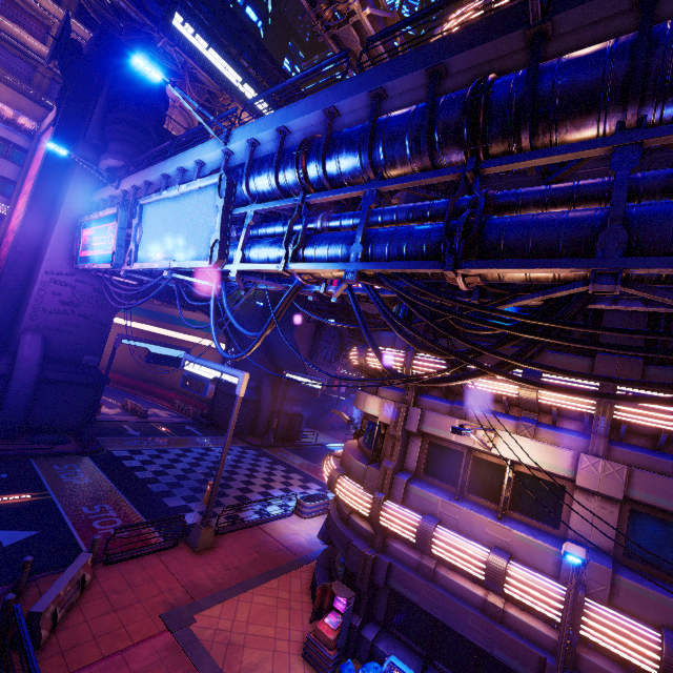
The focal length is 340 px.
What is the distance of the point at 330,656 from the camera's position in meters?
9.23

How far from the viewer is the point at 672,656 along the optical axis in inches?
246

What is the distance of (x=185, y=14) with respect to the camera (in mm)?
38188

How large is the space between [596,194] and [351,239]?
5.23 m

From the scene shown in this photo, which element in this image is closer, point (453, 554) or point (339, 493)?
point (453, 554)

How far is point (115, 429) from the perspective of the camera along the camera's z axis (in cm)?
2619

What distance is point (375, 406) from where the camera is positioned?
38.5ft

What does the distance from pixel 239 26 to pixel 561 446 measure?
182 feet

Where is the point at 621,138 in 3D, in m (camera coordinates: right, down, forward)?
(4.69, -3.26, 5.53)

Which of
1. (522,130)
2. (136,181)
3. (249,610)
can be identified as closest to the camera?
(522,130)

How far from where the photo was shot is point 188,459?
23766mm

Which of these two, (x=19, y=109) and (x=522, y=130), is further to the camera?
(x=19, y=109)

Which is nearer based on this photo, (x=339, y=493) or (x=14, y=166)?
(x=339, y=493)

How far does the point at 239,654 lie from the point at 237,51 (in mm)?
57936

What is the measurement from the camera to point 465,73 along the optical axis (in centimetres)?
736

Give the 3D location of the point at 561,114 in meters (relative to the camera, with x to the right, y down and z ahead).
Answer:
(4.00, -3.97, 6.00)

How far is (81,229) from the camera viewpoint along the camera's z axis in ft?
67.9

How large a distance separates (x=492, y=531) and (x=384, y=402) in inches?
179

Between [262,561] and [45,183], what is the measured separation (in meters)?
27.0

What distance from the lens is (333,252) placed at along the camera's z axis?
9266 mm

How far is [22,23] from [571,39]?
5145 cm

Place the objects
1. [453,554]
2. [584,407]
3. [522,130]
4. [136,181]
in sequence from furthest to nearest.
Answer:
[136,181]
[453,554]
[584,407]
[522,130]

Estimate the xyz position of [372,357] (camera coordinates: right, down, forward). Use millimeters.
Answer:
(1290, 729, 11969)
